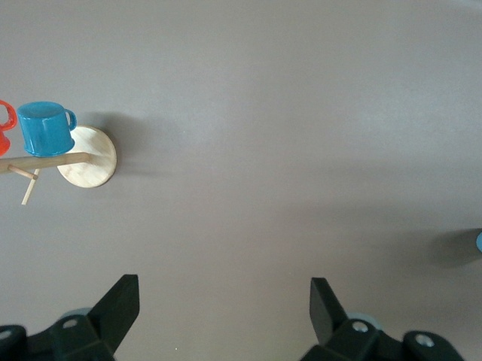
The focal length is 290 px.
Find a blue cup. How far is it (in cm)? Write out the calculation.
Location: (46, 125)
Endpoints: (44, 102), (53, 156)
Size in pixels = √((53 - 44)² + (156 - 102)²) = 55 px
Real size ≈ 8.9 cm
Depth = focal length × real size / size in pixels = 290 × 8.9 / 55 = 46.9 cm
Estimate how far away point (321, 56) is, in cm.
56.5
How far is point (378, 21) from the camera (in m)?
0.550
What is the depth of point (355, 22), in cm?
55.2
